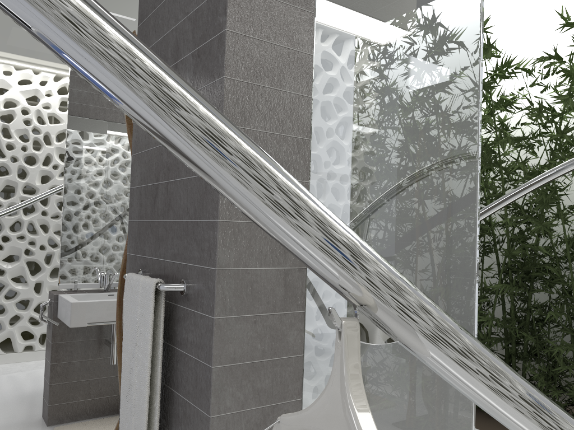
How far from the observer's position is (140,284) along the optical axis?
5.27ft

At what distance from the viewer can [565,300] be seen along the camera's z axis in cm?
411

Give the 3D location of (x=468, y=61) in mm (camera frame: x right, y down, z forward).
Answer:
(738, -625, 2018)

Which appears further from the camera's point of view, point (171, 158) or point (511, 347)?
point (511, 347)

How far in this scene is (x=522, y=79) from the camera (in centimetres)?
502

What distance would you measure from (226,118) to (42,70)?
5.71 m

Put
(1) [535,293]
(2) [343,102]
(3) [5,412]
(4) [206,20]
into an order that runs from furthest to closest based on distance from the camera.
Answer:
(1) [535,293] → (3) [5,412] → (2) [343,102] → (4) [206,20]

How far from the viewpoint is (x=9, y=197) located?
6.18 m

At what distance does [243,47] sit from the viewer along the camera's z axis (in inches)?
55.7

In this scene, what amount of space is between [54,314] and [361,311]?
3.19m

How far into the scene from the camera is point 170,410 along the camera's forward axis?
61.9 inches

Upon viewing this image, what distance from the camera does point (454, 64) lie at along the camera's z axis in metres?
1.97

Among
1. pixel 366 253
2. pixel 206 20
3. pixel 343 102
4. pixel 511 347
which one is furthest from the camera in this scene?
pixel 511 347

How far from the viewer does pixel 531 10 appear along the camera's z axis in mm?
4984

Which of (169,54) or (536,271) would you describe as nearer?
(169,54)

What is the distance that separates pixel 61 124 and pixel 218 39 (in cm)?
468

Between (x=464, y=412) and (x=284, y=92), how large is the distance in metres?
1.45

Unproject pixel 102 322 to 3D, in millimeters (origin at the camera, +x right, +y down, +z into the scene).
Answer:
(-1125, 657, 3029)

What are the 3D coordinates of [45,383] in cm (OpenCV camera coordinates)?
(-162, 113, 333)

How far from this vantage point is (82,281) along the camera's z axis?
3451 mm

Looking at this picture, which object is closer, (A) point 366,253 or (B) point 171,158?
(A) point 366,253

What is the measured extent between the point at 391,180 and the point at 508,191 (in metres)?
3.84

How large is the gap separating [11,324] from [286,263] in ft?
19.5
